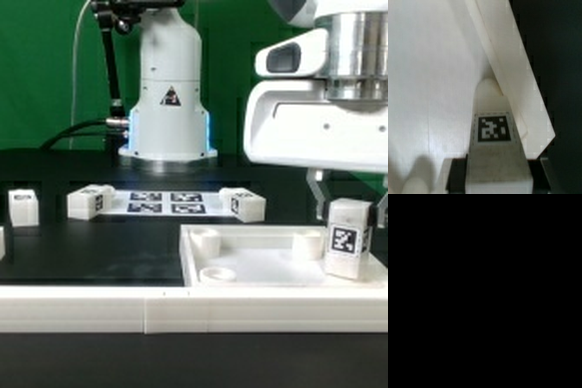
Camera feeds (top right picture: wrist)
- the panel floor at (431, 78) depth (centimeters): 14.5
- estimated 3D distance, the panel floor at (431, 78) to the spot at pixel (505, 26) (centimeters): 8.3
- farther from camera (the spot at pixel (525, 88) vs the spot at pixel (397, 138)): spot at pixel (397, 138)
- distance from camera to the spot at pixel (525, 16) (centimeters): 13.8
